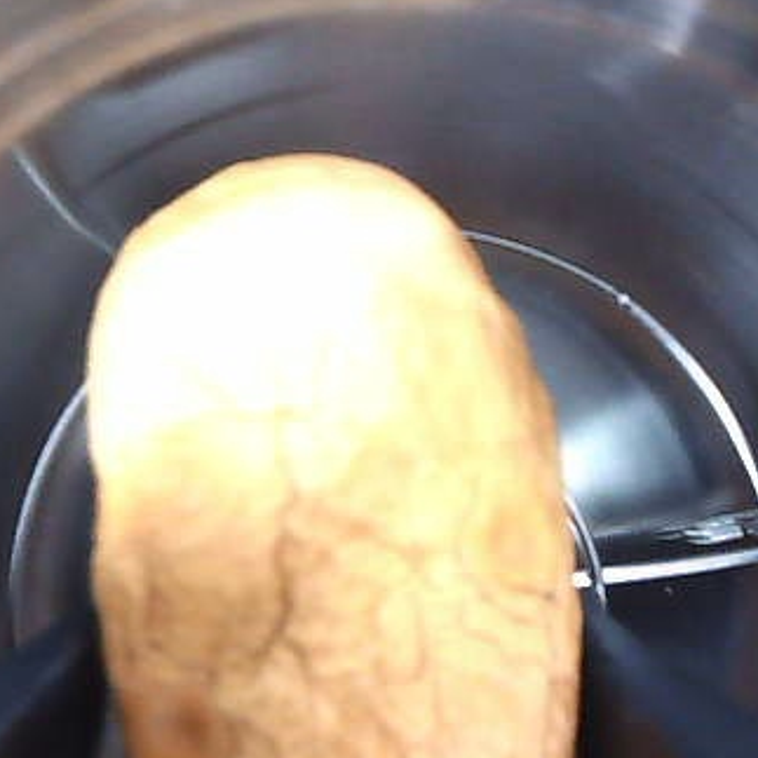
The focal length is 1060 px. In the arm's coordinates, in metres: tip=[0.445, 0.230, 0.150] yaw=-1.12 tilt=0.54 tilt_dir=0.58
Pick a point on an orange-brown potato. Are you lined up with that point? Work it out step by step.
Orange-brown potato: pixel (325, 573)
Where the gripper would land: (339, 635)
Gap right in the picture ≈ 0.000 m
Gap up in the picture ≈ 0.008 m
Picture right, in the arm's axes = (cos(yaw), sin(yaw)) = (cos(-1.12), sin(-1.12)) = (0.436, -0.900)
Picture up, in the arm's axes = (-sin(yaw), cos(yaw)) = (0.900, 0.436)
Move = gap right × picture right + gap up × picture up = 0.000 × (0.436, -0.900) + 0.008 × (0.900, 0.436) = (0.007, 0.003) m
Target = tip + move = (0.445, 0.230) + (0.007, 0.003) = (0.452, 0.233) m
Distance to move = √(0.007² + 0.003²) = 0.008 m
Lined up (within 0.02 m)? 0.008 < 0.02, so yes
